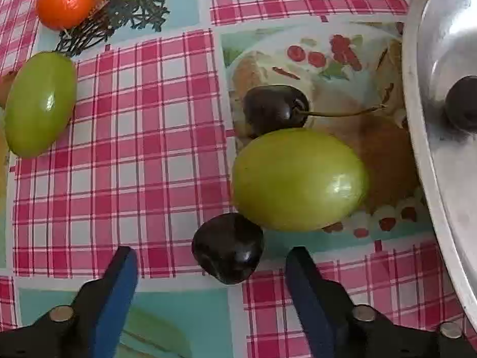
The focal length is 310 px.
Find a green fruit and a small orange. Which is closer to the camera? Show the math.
Green fruit: pixel (296, 180), depth ≈ 9.9 cm
Small orange: pixel (67, 0), depth ≈ 15.1 cm
Comparison: 9.9 < 15.1
Answer: green fruit
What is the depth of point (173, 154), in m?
0.144
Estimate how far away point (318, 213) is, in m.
0.100
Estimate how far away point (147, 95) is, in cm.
15.3
